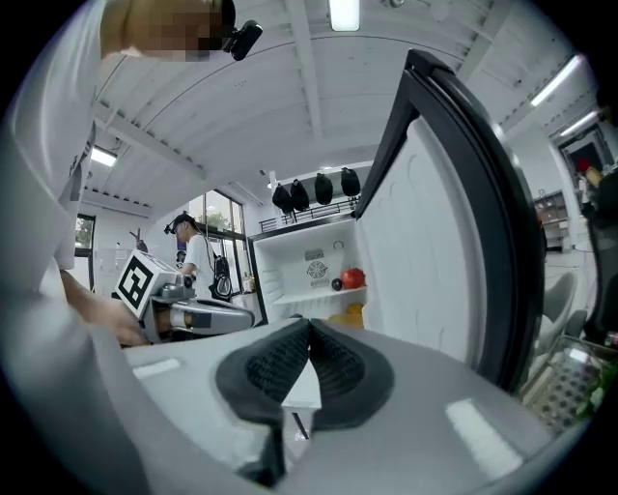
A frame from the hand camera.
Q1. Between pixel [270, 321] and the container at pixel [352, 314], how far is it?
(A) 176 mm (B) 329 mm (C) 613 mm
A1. B

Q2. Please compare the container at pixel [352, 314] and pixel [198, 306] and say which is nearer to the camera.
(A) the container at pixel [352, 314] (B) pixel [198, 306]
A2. B

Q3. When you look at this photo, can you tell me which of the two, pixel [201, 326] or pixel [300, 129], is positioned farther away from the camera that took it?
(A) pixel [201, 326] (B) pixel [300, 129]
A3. B

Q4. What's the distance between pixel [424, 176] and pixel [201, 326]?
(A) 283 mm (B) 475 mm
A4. A

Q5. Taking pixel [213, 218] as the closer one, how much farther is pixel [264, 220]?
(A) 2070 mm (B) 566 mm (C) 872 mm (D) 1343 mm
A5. A

